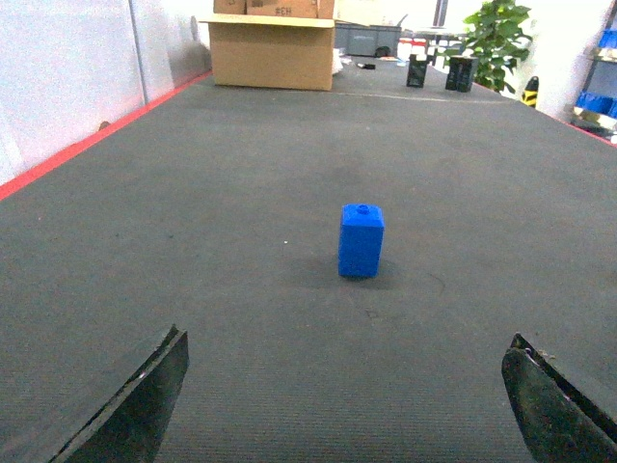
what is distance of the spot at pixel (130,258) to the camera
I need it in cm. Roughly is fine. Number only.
47
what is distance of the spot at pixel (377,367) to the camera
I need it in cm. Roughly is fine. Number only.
34
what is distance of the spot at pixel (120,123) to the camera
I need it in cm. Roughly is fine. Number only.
98
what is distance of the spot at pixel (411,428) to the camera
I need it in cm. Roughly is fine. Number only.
30
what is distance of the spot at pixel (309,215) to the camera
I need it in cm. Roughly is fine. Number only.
58
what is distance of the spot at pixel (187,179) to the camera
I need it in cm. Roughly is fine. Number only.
68
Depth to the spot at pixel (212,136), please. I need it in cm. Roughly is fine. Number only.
91
